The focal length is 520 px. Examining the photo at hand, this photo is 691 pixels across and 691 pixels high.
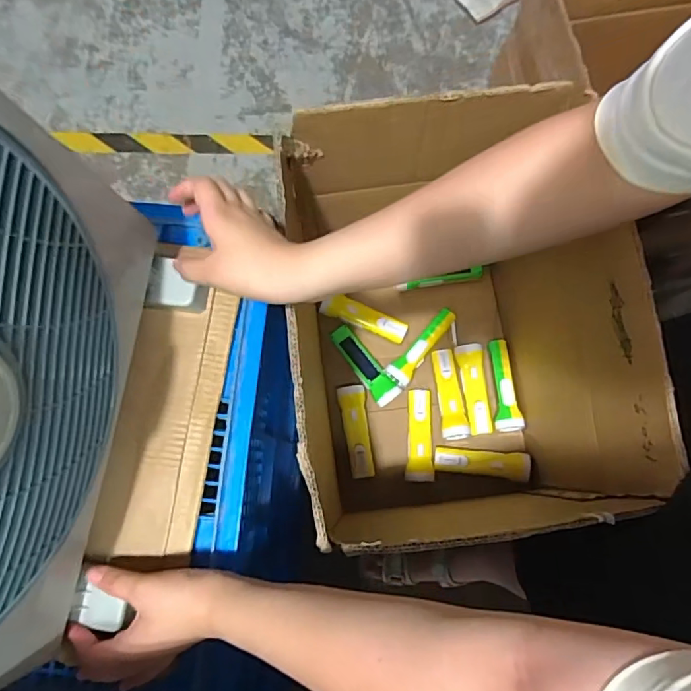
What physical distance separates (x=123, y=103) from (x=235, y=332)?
90.1 centimetres

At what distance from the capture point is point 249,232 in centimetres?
41.7

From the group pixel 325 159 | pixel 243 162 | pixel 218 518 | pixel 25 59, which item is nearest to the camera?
pixel 218 518

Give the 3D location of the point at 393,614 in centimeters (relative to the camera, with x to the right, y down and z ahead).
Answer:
(3.0, 16.7, 31.5)

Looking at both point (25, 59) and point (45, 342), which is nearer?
point (45, 342)

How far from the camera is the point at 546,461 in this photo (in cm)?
85.1

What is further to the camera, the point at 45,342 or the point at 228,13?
the point at 228,13

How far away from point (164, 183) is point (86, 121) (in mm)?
220

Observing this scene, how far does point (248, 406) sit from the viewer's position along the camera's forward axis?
0.52 metres

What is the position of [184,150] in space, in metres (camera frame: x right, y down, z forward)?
(-0.334, -0.405, 1.130)

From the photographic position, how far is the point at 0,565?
1.087 feet

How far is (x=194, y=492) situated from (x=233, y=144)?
86.0 cm

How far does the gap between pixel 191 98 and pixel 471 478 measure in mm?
984

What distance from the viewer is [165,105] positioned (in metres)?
1.17

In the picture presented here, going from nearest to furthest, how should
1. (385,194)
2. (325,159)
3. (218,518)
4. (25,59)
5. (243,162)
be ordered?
(218,518)
(325,159)
(385,194)
(243,162)
(25,59)

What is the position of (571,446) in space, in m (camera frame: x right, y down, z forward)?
(0.333, 0.149, 0.747)

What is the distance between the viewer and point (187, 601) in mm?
397

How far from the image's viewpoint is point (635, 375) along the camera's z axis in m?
0.54

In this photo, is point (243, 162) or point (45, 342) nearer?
point (45, 342)

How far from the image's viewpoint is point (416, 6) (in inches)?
47.24

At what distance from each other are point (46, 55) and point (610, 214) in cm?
135.0

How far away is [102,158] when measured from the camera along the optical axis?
114.2 cm

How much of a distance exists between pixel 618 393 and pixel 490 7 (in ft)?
3.33
